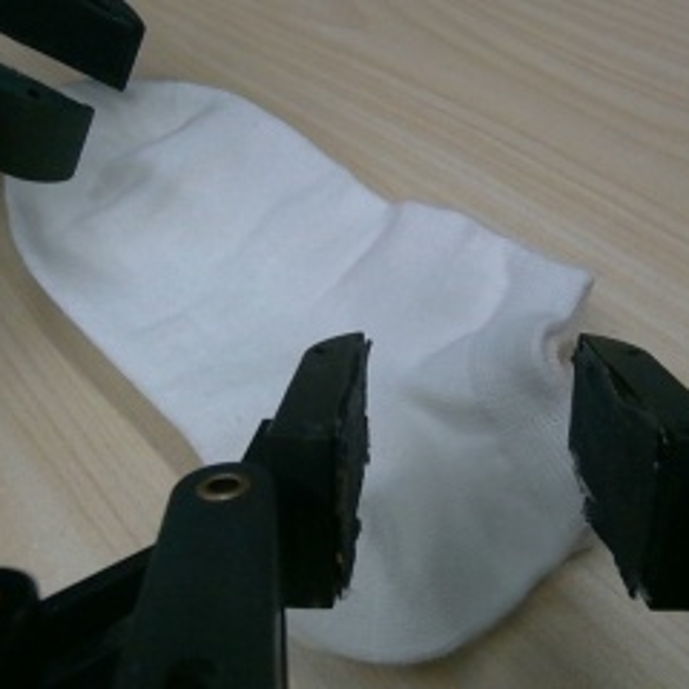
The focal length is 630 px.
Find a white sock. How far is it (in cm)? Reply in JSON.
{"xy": [216, 251], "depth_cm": 16.1}
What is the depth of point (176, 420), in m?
0.127
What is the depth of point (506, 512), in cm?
10.1
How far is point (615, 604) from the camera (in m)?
0.117
